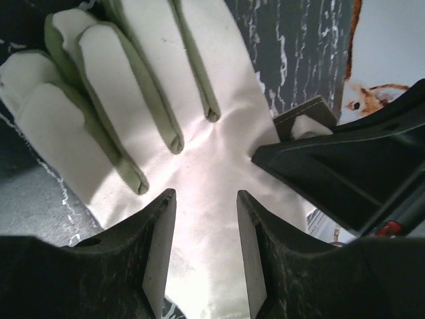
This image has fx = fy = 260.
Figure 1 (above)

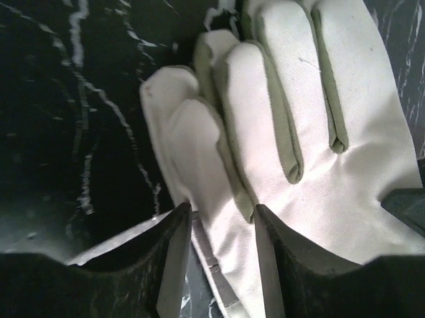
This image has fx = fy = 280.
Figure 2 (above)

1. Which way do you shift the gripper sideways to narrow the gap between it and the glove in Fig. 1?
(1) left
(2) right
1
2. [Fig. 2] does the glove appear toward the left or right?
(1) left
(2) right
2
